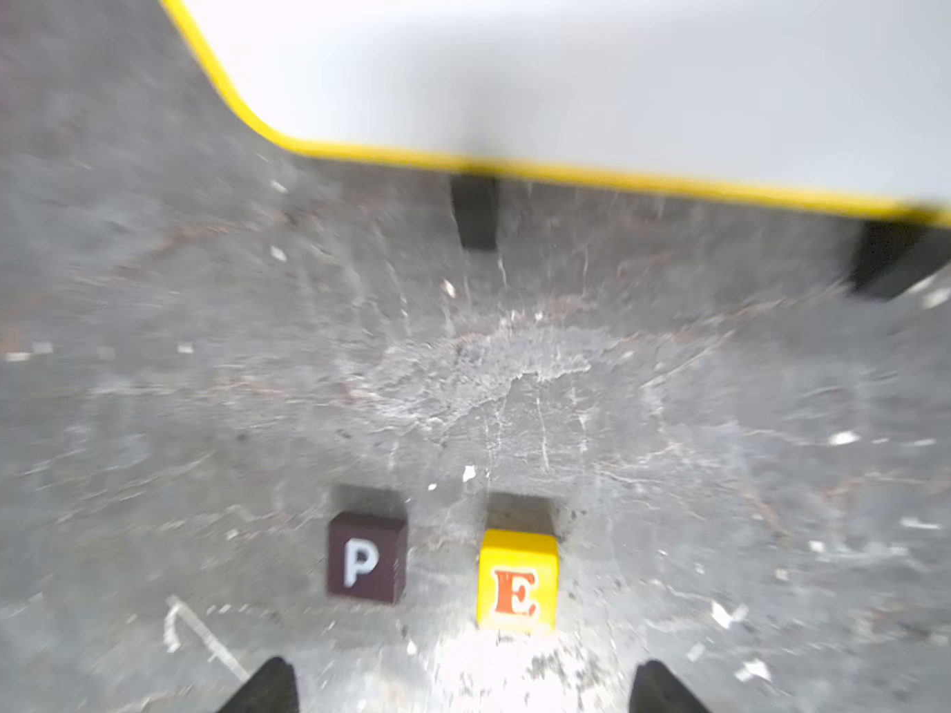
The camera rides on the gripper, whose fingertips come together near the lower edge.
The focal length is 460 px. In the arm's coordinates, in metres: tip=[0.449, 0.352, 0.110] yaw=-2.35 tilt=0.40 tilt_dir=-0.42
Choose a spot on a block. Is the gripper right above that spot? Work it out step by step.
Block: at (519, 557)
Spot straight below the gripper: (505, 536)
Offset right in the picture ≈ 0.006 m
Offset up in the picture ≈ -0.006 m
Picture right, in the arm's axes = (cos(yaw), sin(yaw)) = (cos(-2.35), sin(-2.35)) = (-0.703, -0.711)
Picture up, in the arm's axes = (-sin(yaw), cos(yaw)) = (0.711, -0.703)
Move = offset right × picture right + offset up × picture up = 0.006 × (-0.703, -0.711) + (-0.006) × (0.711, -0.703) = (-0.008, 0.000) m
Target = tip + move = (0.449, 0.352) + (-0.008, 0.000) = (0.441, 0.352) m
Length of the move = √((-0.008)² + 0.000²) = 0.008 m
Lined up (within 0.02 m)? 0.008 < 0.02, so yes
